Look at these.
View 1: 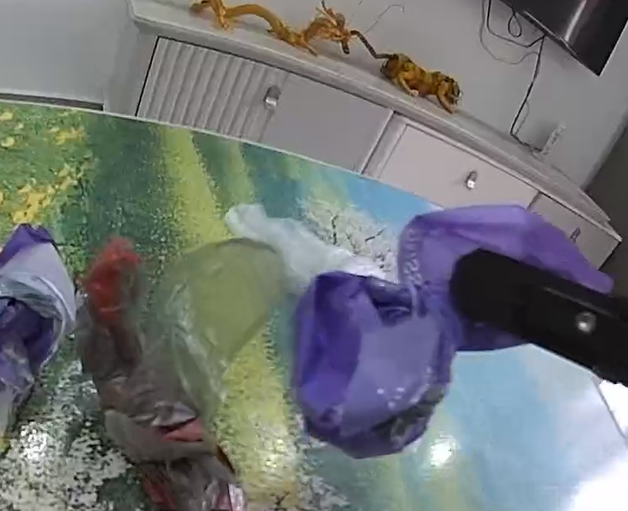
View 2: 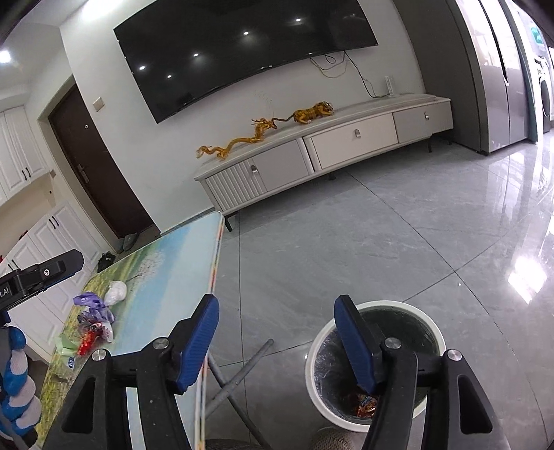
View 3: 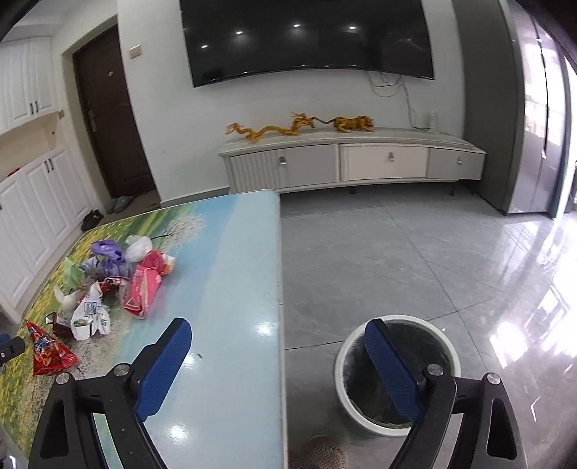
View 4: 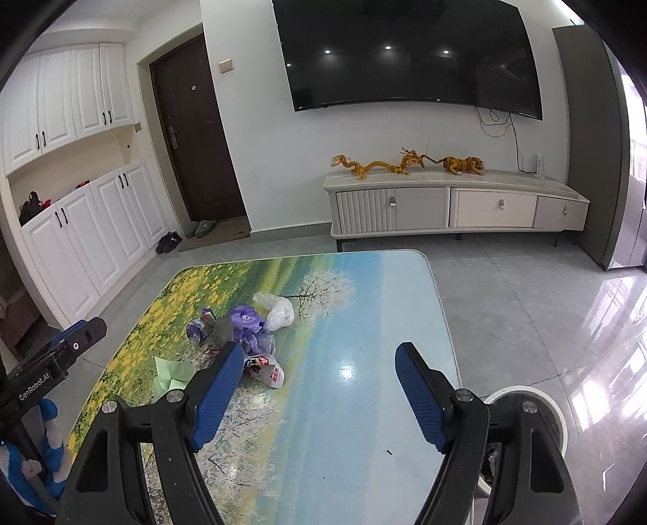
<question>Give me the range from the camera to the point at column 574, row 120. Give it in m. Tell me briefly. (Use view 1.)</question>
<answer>About 1.81 m.</answer>
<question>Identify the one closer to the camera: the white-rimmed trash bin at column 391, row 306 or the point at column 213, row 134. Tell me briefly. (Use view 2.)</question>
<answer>The white-rimmed trash bin at column 391, row 306, I think.</answer>
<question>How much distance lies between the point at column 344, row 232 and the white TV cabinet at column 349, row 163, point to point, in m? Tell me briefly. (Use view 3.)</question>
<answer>About 0.42 m apart.</answer>
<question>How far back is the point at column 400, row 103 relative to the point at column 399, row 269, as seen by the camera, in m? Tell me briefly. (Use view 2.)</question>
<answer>0.41 m behind.</answer>
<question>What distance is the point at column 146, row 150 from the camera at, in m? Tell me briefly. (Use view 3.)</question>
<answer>About 1.37 m from the camera.</answer>
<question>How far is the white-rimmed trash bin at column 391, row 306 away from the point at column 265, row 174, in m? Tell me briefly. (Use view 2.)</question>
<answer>About 1.03 m apart.</answer>
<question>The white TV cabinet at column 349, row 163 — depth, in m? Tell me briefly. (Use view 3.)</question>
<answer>The depth is 1.27 m.</answer>
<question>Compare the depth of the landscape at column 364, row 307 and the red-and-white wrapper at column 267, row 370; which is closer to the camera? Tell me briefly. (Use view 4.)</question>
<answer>The red-and-white wrapper, by the look of it.</answer>
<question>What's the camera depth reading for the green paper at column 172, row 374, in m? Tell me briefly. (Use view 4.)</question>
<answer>I'd say 0.25 m.</answer>
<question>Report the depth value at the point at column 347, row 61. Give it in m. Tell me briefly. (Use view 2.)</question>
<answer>1.20 m from the camera.</answer>
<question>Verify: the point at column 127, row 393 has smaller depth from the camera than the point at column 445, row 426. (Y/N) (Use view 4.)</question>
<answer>N</answer>
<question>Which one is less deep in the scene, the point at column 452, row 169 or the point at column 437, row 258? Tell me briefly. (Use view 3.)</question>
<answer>The point at column 437, row 258 is closest.</answer>
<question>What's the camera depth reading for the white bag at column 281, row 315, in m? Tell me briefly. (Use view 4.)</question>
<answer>Roughly 0.34 m.</answer>
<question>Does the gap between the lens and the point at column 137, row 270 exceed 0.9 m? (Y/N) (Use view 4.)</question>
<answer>Y</answer>
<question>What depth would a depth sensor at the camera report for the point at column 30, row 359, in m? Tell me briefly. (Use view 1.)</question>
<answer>Somewhere near 0.13 m.</answer>
